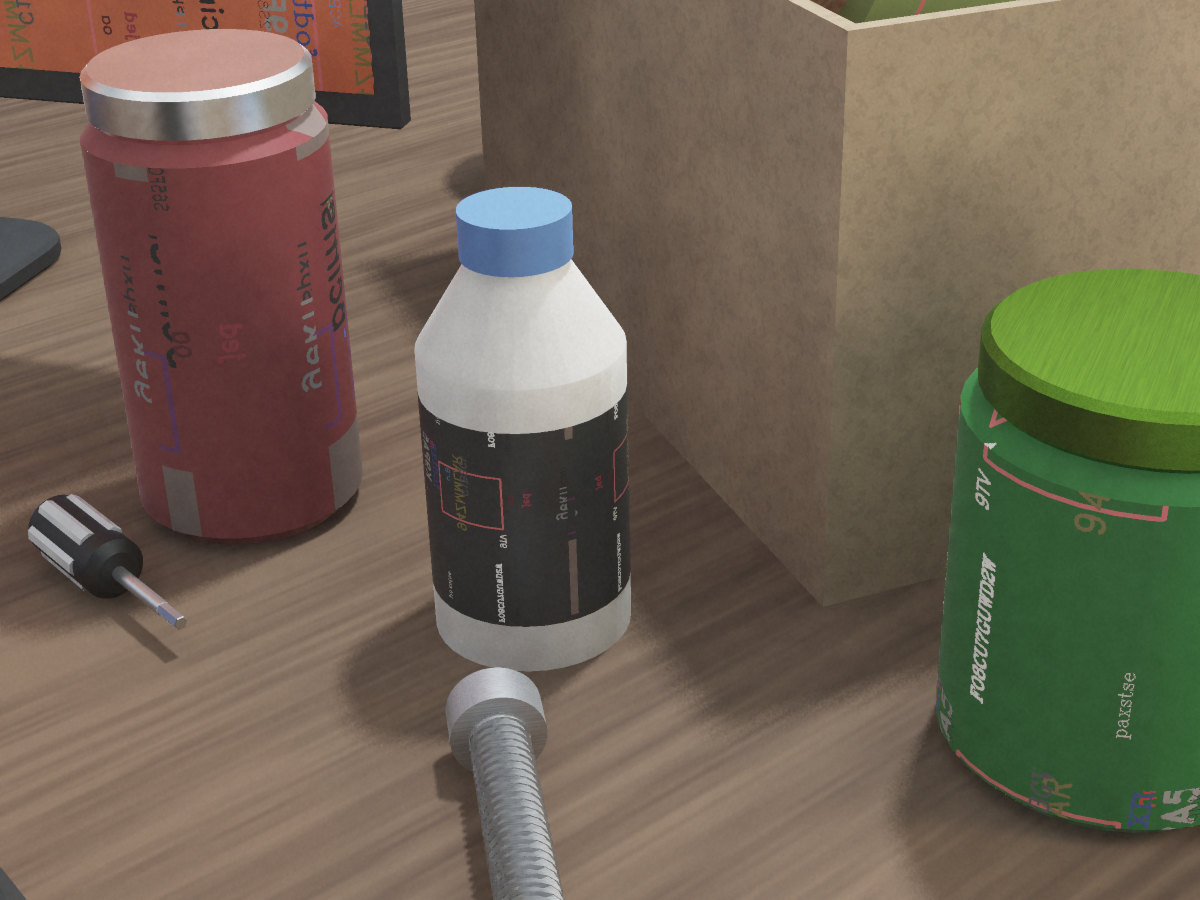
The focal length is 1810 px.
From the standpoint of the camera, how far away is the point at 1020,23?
1.523 ft

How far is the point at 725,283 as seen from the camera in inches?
21.52

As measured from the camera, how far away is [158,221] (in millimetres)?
508

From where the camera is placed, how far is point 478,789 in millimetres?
439

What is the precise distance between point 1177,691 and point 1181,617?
2.0 cm

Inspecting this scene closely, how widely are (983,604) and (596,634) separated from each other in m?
0.120

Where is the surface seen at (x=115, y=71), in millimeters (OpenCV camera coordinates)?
(-137, -107, 513)

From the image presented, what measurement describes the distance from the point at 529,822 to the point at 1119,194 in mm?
238

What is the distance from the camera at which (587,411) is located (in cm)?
47.1

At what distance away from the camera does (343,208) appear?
0.816m

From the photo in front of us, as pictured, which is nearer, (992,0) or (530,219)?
(530,219)

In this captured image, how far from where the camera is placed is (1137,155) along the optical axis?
498mm

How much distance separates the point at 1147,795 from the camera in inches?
16.79

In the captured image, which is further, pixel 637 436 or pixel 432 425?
pixel 637 436

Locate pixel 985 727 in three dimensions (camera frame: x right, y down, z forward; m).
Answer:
(0.094, 0.068, 0.442)

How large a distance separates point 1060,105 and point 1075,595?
0.475 ft

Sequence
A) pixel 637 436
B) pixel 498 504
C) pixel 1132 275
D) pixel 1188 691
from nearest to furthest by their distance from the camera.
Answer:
pixel 1188 691 < pixel 1132 275 < pixel 498 504 < pixel 637 436
